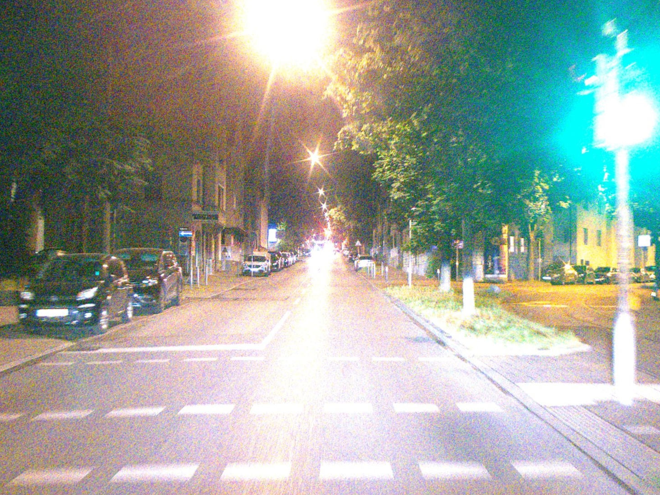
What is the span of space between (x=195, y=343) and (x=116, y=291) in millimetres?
3724

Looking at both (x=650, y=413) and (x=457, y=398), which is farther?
(x=457, y=398)

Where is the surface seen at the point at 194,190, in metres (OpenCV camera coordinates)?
(-8.39, -3.37, 45.73)

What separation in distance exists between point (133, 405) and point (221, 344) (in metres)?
4.89

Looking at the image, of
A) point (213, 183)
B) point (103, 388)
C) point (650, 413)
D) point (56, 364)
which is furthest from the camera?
point (213, 183)

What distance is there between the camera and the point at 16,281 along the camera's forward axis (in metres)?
22.4

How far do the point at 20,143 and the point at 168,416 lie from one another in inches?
698

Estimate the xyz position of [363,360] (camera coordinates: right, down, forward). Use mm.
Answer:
(480, 1553, 10516)

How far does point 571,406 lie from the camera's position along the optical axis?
7204mm

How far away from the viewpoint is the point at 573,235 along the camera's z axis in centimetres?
6567

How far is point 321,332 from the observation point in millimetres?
14657

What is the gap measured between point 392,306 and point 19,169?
11.2m

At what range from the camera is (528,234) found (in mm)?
48187

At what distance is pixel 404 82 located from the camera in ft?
45.0

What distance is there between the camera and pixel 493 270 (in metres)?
43.8

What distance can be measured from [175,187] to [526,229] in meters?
23.1

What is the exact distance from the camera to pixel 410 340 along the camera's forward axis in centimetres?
1298

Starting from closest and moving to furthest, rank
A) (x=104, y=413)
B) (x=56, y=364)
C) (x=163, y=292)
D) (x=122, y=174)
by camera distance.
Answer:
(x=104, y=413)
(x=56, y=364)
(x=163, y=292)
(x=122, y=174)

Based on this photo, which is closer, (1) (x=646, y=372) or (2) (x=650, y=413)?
(2) (x=650, y=413)

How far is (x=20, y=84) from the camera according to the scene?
21.3m

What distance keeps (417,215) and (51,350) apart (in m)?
17.1

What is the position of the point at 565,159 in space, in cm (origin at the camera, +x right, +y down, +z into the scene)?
(505, -180, 1552)

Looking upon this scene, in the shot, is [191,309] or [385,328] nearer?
[385,328]
